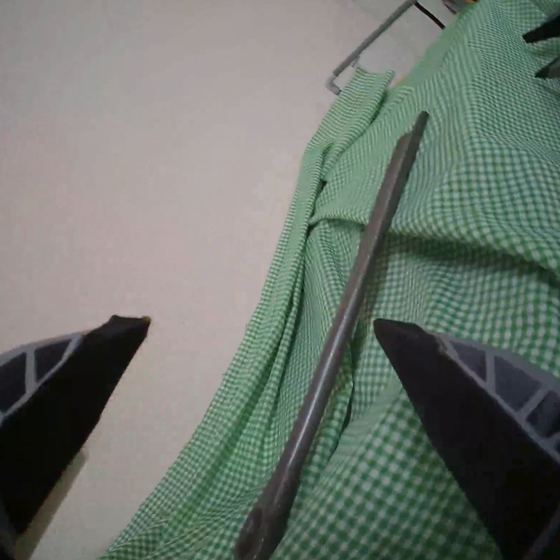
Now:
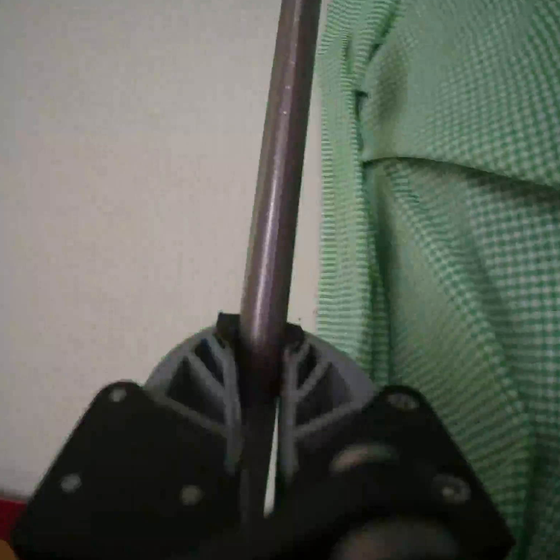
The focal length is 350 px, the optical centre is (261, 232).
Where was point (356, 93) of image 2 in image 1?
[320, 181]
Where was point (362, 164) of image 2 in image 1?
[308, 225]
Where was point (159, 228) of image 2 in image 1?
[154, 227]
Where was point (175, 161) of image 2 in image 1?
[181, 188]
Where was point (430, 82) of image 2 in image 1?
[361, 176]
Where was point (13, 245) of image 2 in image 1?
[50, 200]
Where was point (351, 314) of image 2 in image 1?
[270, 323]
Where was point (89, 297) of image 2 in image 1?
[88, 254]
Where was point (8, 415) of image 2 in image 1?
out of view
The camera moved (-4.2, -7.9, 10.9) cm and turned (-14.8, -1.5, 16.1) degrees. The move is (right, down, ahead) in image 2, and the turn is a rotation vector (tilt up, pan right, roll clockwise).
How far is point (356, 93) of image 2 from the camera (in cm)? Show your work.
Same point in image 1: (320, 181)
Lens distortion: small
Without the rotation = (320, 181) rotated by (14.8, 1.5, -16.1) degrees = (303, 66)
Disparity in x = 303 - 356 = -53 px
Pixels from centre = 303 - 261 = 42 px
Depth = (focal length * move right - pixels from centre * move ahead) / disparity = (350 * (-4.2) - 42 * 10.9) / (-53) = (-1470 - 457.8) / (-53) = -1927.8 / (-53) = 36.4 cm
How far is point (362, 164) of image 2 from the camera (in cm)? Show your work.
Same point in image 1: (308, 225)
Lens distortion: small
Without the rotation = (308, 225) rotated by (14.8, 1.5, -16.1) degrees = (303, 118)
Disparity in x = 303 - 362 = -59 px
Pixels from centre = 303 - 261 = 42 px
Depth = (focal length * move right - pixels from centre * move ahead) / disparity = (350 * (-4.2) - 42 * 10.9) / (-59) = (-1470 - 457.8) / (-59) = -1927.8 / (-59) = 32.7 cm
